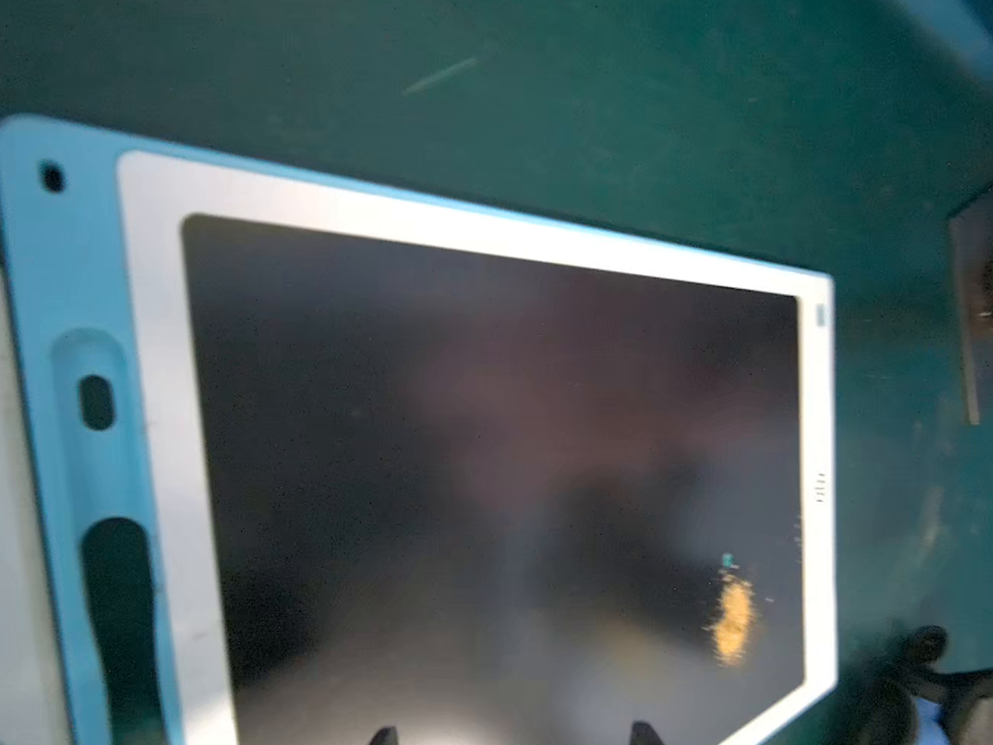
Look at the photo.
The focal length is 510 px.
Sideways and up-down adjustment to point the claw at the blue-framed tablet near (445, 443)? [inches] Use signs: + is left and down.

(0.7, -1.1)

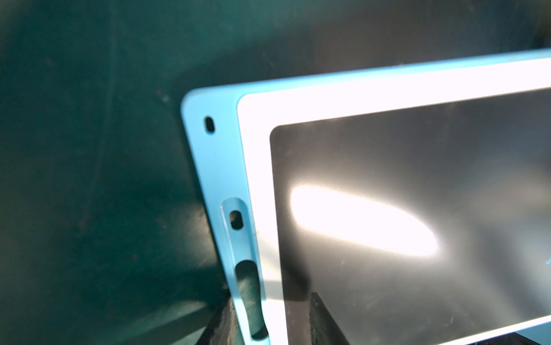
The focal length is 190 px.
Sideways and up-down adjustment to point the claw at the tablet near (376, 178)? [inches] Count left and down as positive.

(-1.7, -2.1)

